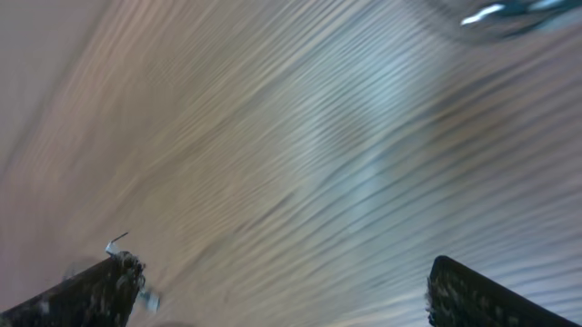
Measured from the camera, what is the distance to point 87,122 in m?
0.340

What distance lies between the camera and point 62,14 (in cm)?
29.4

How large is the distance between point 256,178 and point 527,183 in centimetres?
20.2

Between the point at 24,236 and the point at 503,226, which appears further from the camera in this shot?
the point at 24,236

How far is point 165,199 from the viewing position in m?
0.319

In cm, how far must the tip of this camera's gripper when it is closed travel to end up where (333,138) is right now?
15.5

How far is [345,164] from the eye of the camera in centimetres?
23.6

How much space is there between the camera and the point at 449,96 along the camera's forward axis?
199 millimetres

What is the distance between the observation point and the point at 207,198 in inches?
11.66

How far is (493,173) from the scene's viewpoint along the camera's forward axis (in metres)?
0.199

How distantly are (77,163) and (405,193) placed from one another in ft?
1.238

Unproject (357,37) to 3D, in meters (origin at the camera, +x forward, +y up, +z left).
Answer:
(0.213, 0.090, -0.050)

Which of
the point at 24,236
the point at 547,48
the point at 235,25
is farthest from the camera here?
the point at 24,236

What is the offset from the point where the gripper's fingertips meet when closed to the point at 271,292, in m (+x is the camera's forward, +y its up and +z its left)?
(0.196, -0.094, 0.017)

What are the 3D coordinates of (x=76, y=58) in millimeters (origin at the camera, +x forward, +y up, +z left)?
(325, 115, 235)

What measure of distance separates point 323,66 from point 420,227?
5.66 inches

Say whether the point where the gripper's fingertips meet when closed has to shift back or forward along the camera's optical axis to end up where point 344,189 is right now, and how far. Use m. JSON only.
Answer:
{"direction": "forward", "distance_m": 0.146}

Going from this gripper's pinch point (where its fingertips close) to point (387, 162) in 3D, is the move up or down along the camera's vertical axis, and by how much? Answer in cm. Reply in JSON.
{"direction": "up", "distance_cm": 3.5}

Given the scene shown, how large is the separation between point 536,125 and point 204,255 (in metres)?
0.305

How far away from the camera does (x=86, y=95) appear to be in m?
0.332

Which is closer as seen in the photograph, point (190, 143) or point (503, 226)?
point (503, 226)

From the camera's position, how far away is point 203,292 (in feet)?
1.074

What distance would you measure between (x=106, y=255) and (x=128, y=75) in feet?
0.773

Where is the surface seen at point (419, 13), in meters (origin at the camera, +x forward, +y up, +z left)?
(0.195, 0.099, -0.088)

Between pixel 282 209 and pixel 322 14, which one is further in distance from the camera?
pixel 282 209

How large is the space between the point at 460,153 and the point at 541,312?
162 mm

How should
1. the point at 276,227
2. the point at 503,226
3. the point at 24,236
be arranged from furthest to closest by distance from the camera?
the point at 24,236 → the point at 276,227 → the point at 503,226
